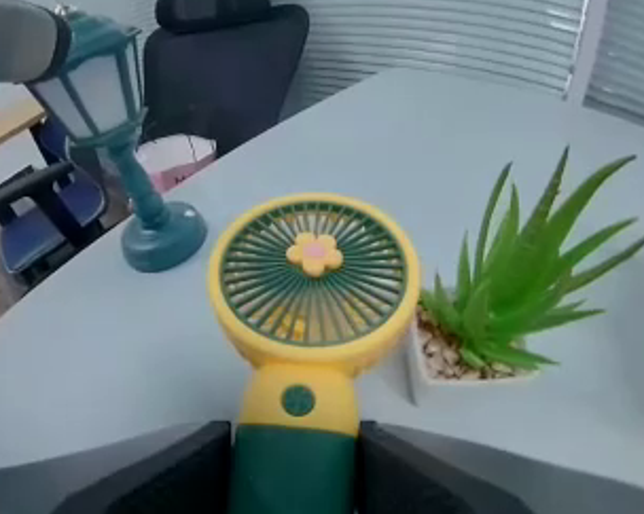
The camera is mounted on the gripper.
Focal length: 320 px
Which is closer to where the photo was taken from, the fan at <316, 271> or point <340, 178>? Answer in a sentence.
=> The fan at <316, 271> is in front.
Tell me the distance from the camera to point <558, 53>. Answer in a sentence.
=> It's about 49.6 cm away.
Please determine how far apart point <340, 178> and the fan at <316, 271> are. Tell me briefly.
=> Roughly 22.5 cm in a straight line.
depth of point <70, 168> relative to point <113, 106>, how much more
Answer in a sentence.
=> Point <70, 168> is 49.9 cm farther back.
